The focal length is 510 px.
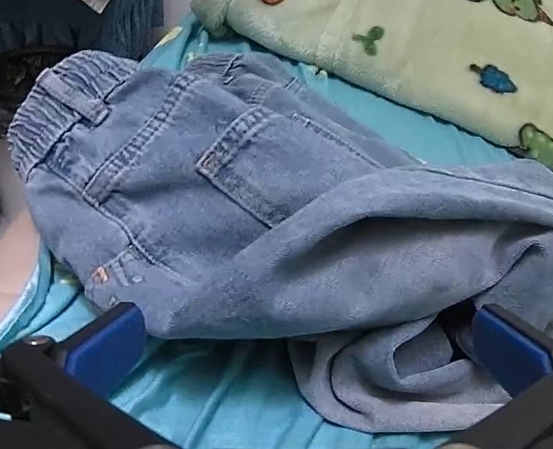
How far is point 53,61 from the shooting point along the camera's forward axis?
32.55 inches

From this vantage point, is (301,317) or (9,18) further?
(9,18)

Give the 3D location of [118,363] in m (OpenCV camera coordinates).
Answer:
(-0.040, 0.035, 0.121)

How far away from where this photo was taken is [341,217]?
0.164 metres

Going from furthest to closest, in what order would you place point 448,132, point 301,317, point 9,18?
point 9,18
point 448,132
point 301,317

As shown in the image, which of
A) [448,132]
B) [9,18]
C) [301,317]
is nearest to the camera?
[301,317]

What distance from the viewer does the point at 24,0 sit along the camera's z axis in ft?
2.387

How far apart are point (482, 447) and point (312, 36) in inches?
22.55

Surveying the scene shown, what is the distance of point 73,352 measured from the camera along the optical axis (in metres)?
0.102

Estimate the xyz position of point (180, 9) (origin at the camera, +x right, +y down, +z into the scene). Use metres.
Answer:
(-0.241, -0.517, 1.146)

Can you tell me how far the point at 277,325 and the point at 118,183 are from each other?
8.9 centimetres

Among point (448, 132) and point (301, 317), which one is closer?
point (301, 317)

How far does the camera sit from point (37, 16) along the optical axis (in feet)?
2.511

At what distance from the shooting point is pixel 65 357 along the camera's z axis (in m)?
0.100

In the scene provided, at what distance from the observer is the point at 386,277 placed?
174 millimetres

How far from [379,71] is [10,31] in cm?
66.0

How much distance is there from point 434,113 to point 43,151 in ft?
1.508

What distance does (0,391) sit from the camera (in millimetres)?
87

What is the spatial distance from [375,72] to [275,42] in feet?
0.417

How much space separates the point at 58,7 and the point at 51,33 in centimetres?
6.3

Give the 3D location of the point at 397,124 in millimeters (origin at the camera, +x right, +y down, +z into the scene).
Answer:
(131, -109, 534)

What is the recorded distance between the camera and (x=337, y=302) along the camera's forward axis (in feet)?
0.562
